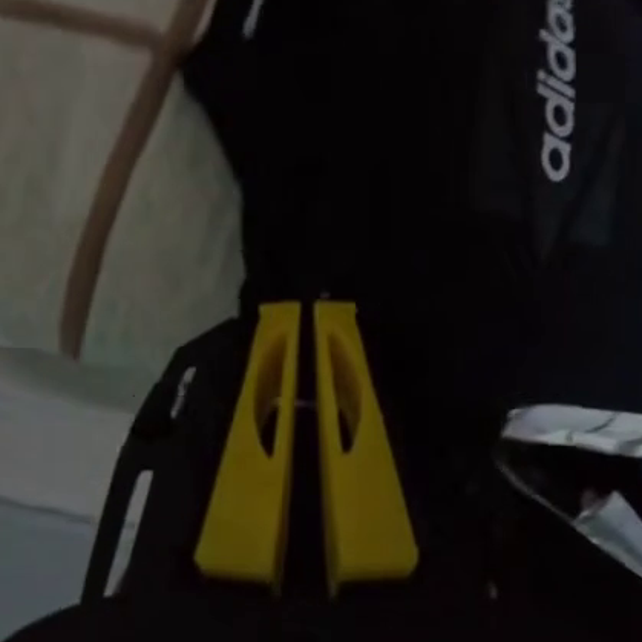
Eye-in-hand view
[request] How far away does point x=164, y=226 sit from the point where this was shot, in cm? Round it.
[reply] 20 cm
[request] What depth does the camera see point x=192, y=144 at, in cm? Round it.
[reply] 19 cm
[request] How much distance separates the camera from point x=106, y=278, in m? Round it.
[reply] 0.19 m
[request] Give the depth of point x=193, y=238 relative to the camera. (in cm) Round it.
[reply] 20 cm
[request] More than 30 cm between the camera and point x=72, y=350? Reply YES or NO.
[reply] NO
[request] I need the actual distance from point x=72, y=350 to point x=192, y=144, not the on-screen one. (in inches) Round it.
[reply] 5 in
